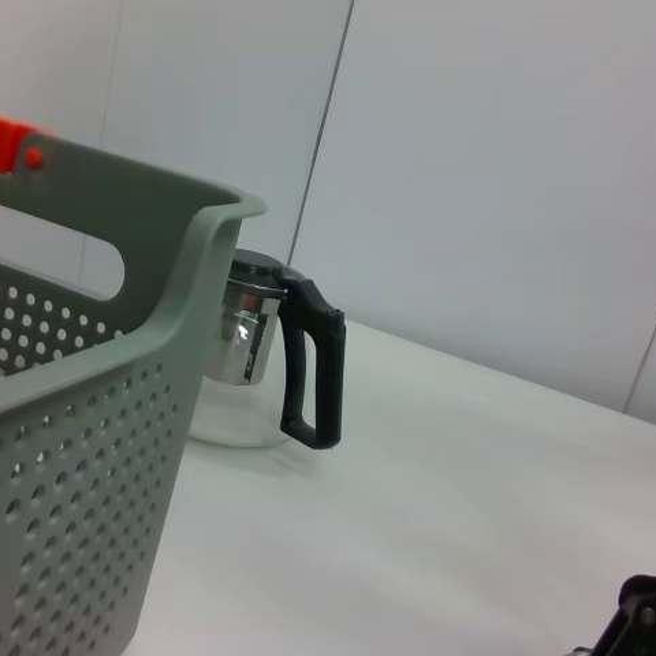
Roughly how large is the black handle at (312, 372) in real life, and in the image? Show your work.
Real size ≈ 10.8 cm
Endpoints: (312, 282), (312, 447)
Size in the image = 447 − 282 = 165 px
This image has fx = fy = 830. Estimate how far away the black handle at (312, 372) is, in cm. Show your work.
Distance from the camera = focal length × real size / size in the image = 830 × 10.8 / 165 = 54.3 cm
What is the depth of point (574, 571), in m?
0.506
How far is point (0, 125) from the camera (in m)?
0.375
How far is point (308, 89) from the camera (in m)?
0.876
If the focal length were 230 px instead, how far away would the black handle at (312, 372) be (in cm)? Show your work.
Distance from the camera = focal length × real size / size in the image = 230 × 10.8 / 165 = 15.1 cm
